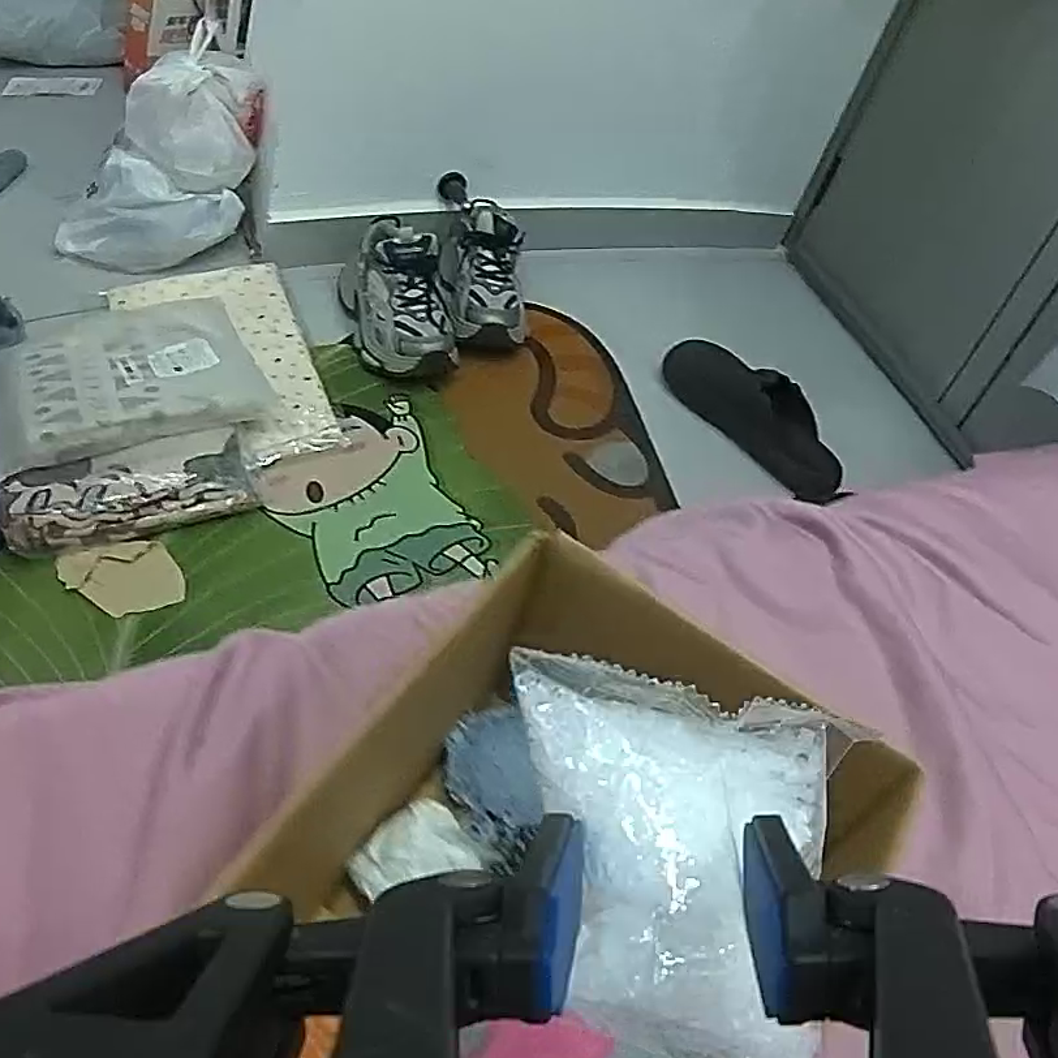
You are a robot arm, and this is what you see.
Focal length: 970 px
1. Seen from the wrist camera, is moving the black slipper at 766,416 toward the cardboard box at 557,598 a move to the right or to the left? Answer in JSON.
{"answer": "left"}
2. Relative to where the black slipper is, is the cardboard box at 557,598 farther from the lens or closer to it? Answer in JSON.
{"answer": "closer"}
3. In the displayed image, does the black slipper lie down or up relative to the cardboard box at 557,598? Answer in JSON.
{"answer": "up"}
